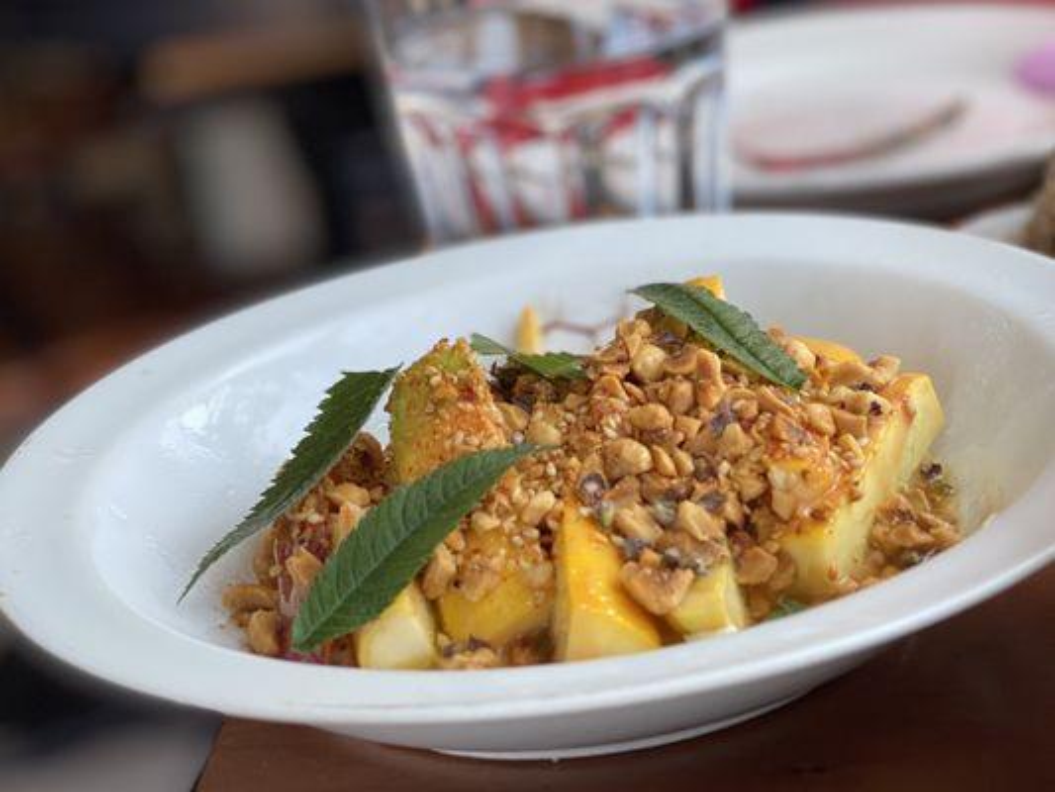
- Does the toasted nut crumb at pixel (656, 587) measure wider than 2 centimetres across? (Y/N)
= N
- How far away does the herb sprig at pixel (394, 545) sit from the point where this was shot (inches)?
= 19.6
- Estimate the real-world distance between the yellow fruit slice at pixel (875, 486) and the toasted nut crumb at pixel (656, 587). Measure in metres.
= 0.067
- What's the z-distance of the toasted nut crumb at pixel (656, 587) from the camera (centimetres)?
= 49.0
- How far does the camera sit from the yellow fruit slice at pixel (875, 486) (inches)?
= 20.9
